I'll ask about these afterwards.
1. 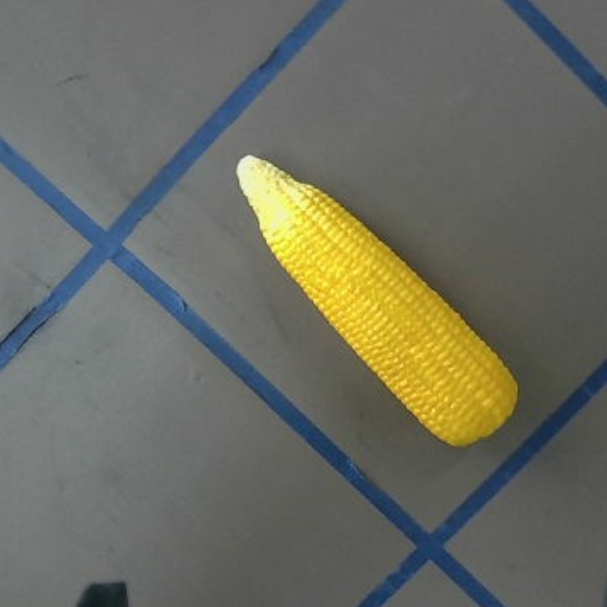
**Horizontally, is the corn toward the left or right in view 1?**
right

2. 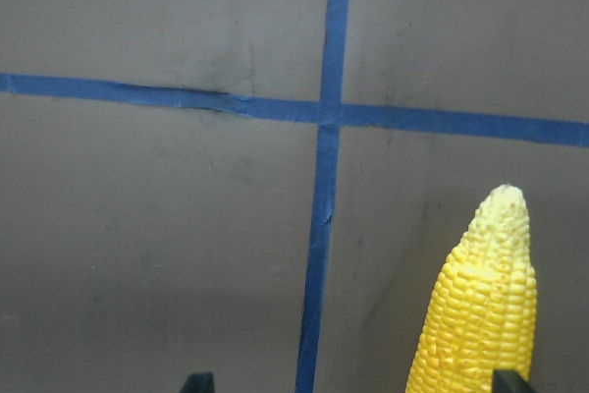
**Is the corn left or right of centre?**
right

